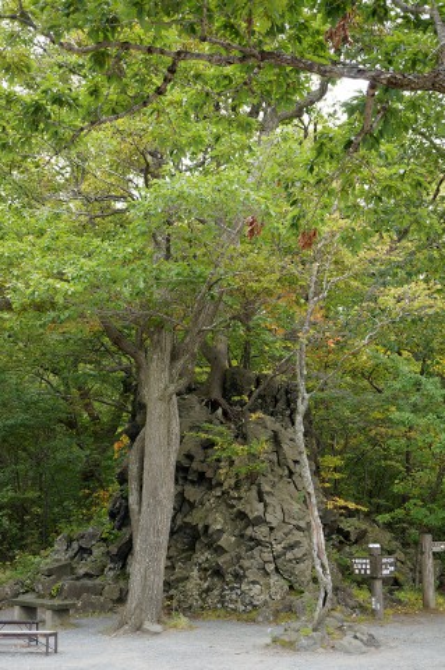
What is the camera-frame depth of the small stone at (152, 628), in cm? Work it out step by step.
Edge pixels: (141, 626), (163, 631)
Physical size parallel to the image plane ≈ 36.5 cm
Size in the image = √((163 - 141)² + (631 - 626)²) = 23 px
Focal length ≈ 740 px
Depth = focal length × physical size / size in the image = 740 × 36.5 / 23 = 1174.3 cm
